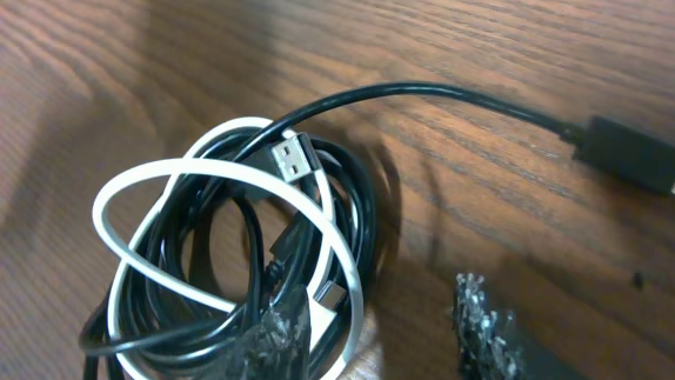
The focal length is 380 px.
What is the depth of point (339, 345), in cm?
12.2
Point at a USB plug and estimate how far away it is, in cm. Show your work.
Location: (620, 150)
Opposite edges: (644, 186), (662, 141)
Span in pixels = sqrt((662 - 644)^2 + (186 - 141)^2) = 48 px
Actual span ≈ 1.5 cm
Distance from the camera = focal length * actual span / span in pixels = 380 * 1.5 / 48 = 11.9 cm
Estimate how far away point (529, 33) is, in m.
0.151
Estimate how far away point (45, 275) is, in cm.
17.0
